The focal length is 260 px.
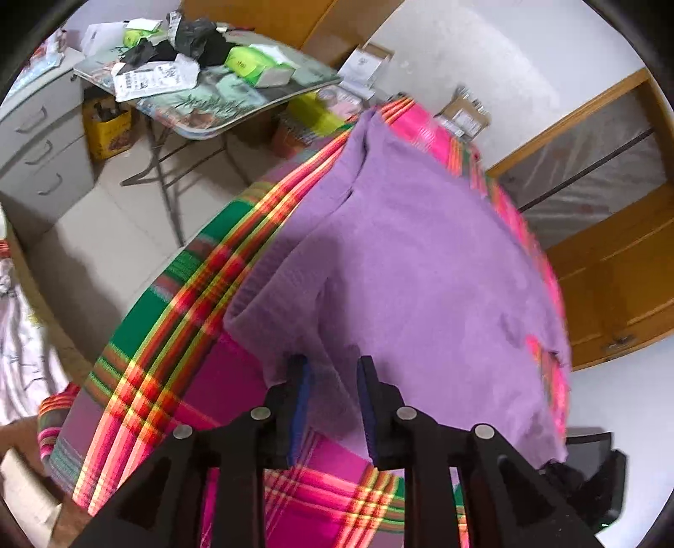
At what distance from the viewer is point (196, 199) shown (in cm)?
83.7

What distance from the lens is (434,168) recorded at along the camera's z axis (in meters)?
0.285

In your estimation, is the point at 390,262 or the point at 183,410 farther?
the point at 390,262

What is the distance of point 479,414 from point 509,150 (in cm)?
140.5

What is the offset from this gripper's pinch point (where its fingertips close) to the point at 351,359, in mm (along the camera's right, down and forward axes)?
(10, 0, 10)

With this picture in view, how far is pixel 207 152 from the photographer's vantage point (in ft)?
2.991

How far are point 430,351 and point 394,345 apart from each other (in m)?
0.038

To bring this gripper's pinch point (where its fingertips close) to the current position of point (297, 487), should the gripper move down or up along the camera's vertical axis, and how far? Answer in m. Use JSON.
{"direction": "down", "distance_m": 0.067}

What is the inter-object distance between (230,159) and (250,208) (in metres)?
0.955

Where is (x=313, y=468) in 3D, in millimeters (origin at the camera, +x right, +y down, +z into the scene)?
(-11, 93, 117)

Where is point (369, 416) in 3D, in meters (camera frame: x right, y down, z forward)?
(0.012, 0.042, 0.083)

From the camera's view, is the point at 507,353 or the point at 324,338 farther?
the point at 507,353

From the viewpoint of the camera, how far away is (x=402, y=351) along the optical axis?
0.160 metres

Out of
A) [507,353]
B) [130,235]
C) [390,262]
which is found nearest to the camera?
[390,262]

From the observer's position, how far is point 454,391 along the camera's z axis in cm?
17.8

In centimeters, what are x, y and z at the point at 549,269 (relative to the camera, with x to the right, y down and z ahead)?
(64.8, -8.0, 57.4)

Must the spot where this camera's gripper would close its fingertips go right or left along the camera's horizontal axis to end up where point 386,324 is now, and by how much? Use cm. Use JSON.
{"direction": "right", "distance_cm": 3.3}

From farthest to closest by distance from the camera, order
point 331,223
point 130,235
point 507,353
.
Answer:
point 130,235 → point 507,353 → point 331,223

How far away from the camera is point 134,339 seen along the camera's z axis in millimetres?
95

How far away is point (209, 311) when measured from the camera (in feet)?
0.391

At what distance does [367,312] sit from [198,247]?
106 mm

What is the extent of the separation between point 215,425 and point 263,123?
1225mm

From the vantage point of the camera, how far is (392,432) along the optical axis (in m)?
0.072

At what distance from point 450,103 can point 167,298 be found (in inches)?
52.62

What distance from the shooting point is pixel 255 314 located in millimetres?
118

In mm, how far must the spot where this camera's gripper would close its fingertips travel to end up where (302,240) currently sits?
70
